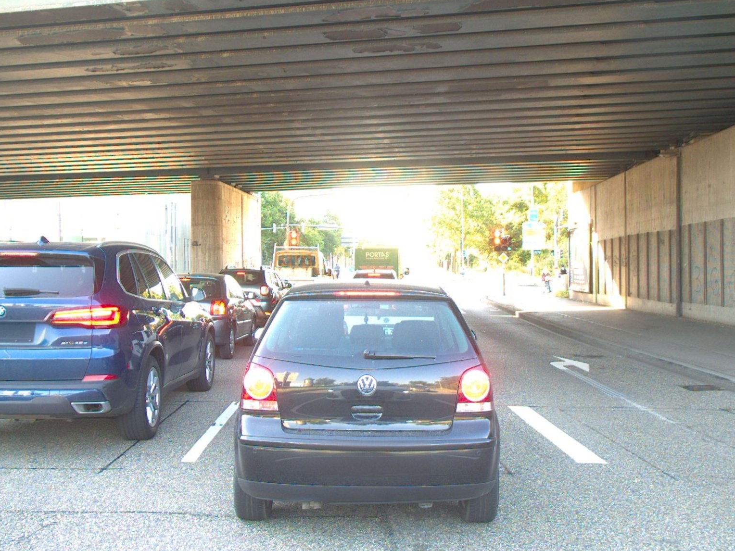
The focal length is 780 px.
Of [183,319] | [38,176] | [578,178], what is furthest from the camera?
[578,178]

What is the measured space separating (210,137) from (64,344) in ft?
52.7

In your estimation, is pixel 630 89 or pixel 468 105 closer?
pixel 630 89

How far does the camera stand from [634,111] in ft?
63.5

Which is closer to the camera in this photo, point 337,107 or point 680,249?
point 337,107

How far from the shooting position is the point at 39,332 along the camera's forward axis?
6.08 metres

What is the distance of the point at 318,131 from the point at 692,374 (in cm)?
1202

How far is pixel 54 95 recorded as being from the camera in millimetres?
16372

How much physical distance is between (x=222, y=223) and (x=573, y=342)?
55.4 ft

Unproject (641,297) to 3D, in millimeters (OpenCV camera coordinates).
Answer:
(8962, 678, 25599)

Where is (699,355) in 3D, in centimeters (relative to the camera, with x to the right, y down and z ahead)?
(556, 128, 1316)

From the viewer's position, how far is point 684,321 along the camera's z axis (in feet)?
64.7

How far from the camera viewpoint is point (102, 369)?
6.24m

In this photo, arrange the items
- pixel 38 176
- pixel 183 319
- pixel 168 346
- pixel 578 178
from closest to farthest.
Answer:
pixel 168 346 → pixel 183 319 → pixel 38 176 → pixel 578 178

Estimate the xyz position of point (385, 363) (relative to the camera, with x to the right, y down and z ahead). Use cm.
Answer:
(10, 47, 433)

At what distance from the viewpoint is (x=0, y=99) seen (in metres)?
16.6

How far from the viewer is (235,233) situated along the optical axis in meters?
32.8

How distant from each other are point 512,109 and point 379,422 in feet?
50.8

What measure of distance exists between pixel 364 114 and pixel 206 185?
12956mm

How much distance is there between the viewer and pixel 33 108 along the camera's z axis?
17.6m

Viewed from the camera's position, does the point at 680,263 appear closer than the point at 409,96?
No

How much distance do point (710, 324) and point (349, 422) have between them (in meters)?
16.5

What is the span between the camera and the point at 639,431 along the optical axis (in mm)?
7813
